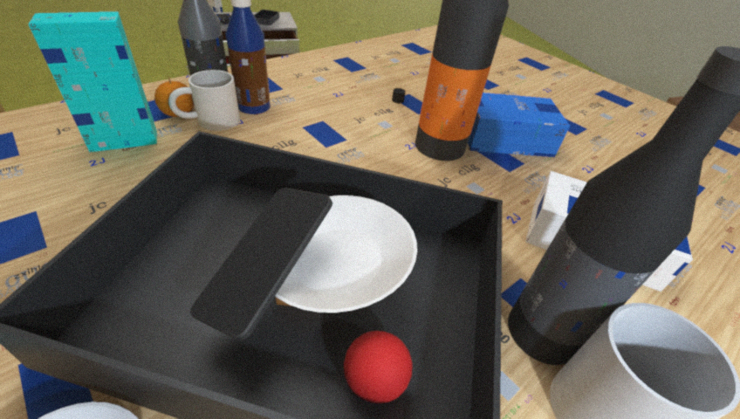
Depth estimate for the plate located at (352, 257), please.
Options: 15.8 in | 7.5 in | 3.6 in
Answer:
15.8 in
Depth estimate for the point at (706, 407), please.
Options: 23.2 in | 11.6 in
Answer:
11.6 in
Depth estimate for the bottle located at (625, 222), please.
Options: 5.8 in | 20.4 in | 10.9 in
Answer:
10.9 in
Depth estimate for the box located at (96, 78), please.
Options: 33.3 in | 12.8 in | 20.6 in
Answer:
20.6 in
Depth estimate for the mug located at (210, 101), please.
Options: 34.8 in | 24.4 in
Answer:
24.4 in
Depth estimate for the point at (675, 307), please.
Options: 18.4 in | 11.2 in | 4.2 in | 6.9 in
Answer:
18.4 in
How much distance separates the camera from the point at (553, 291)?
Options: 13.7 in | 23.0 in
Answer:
13.7 in
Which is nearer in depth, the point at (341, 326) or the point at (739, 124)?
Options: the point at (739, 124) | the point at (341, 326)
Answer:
the point at (341, 326)
